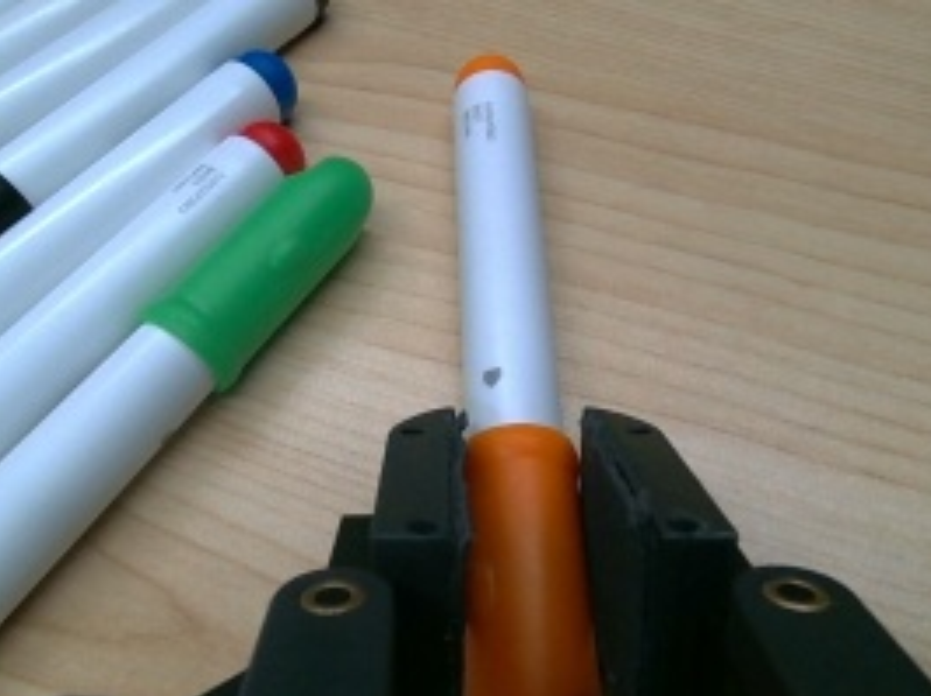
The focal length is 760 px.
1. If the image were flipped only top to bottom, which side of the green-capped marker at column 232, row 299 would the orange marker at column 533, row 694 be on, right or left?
right
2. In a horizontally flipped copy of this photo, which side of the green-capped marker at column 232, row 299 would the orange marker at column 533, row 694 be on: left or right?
left
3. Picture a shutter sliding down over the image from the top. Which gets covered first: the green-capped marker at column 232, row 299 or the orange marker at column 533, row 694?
the green-capped marker
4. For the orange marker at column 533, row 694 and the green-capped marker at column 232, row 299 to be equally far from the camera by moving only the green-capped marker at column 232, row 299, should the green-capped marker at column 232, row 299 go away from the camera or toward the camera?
toward the camera
